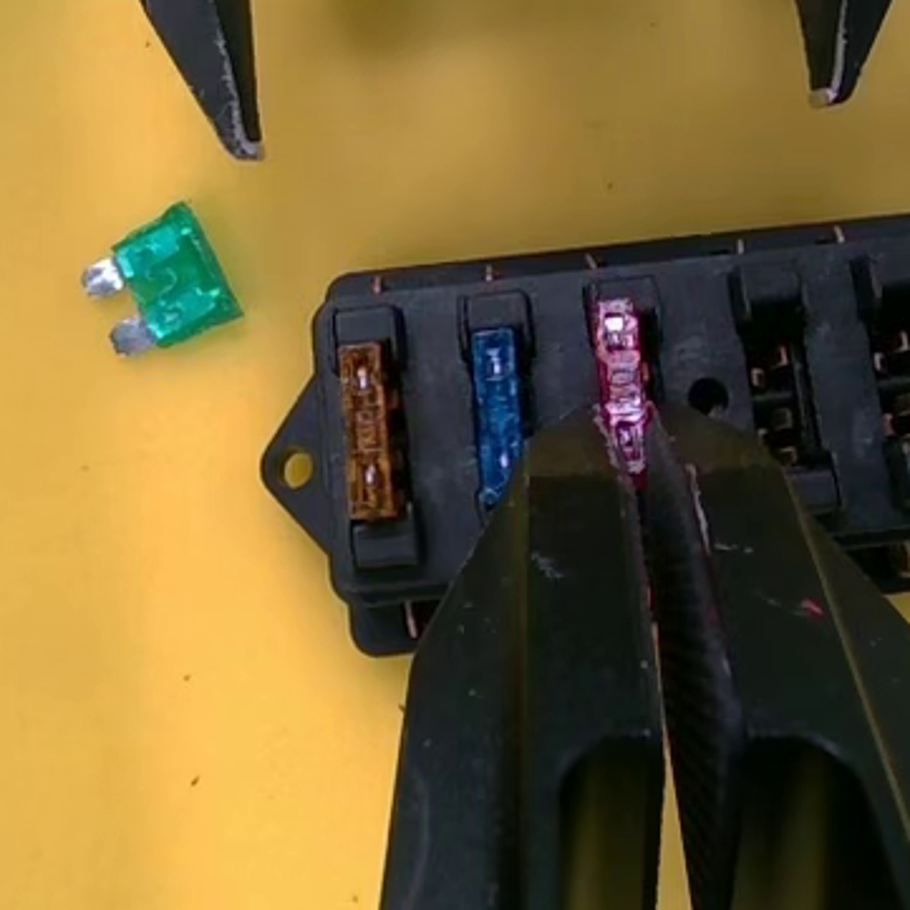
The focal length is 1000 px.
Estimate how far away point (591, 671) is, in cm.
6.1
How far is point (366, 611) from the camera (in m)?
0.126
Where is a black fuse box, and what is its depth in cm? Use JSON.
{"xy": [896, 354], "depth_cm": 11.7}
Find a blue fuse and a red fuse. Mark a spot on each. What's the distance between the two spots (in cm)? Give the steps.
Blue fuse: pixel (497, 386), depth ~ 11.2 cm
Red fuse: pixel (374, 470), depth ~ 10.9 cm
Difference across the image ~ 1.6 cm
Depth difference = 11.2 - 10.9 = 0.3 cm
Distance = sqrt(difference across the image**2 + depth difference**2) = sqrt(1.6**2 + 0.3**2) = 1.6 cm
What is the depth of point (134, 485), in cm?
13.4
